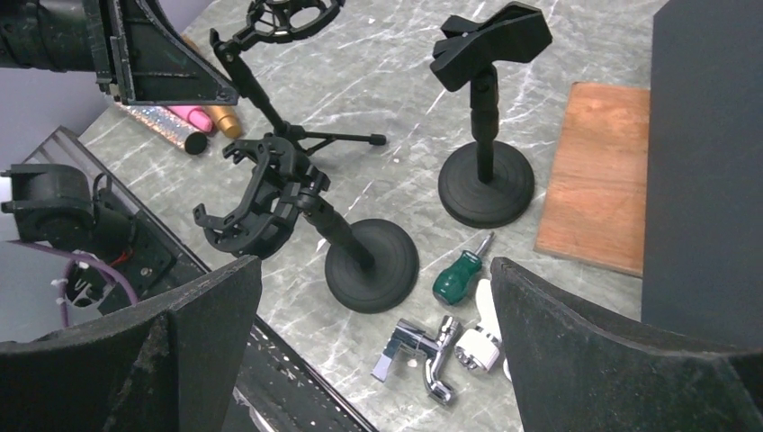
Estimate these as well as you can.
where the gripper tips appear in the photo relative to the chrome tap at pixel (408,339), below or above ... Above
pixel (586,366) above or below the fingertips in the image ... Below
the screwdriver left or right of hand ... Right
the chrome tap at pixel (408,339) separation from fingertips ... 26.9 cm
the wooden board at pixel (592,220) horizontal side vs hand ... Right
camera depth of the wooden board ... 40.6 cm
